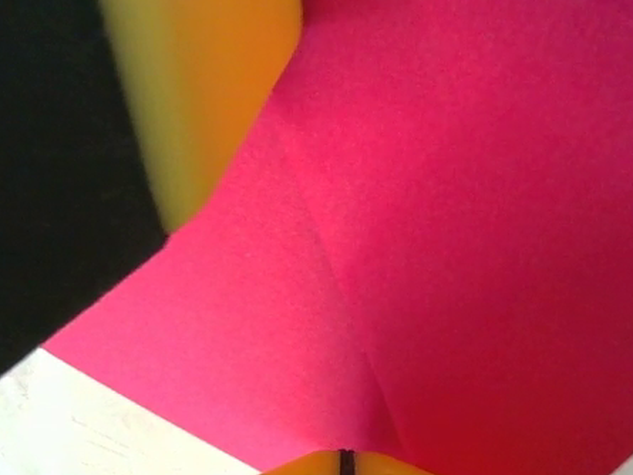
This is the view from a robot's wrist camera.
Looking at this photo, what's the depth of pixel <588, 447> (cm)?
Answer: 8.1cm
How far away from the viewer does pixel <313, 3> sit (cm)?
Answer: 7.2cm
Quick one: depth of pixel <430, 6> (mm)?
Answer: 66mm
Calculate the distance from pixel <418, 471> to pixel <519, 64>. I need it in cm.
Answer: 5.6cm
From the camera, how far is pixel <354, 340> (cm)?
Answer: 8.8cm
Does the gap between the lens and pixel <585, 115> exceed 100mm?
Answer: no
